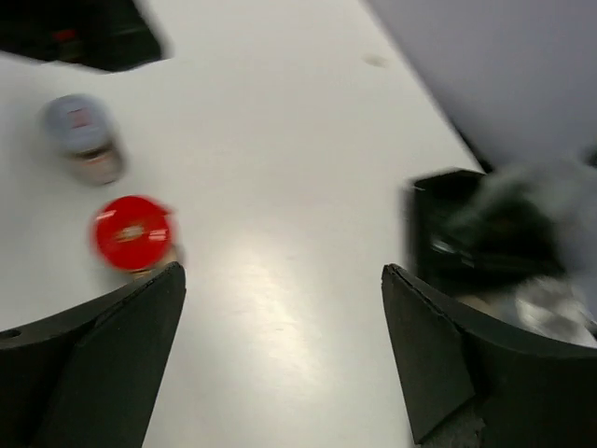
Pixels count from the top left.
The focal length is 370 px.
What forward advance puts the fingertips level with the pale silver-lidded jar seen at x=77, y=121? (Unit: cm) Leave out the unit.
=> 23
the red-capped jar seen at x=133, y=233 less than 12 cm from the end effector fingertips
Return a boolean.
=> false
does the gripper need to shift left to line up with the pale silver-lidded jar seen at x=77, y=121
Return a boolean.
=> true
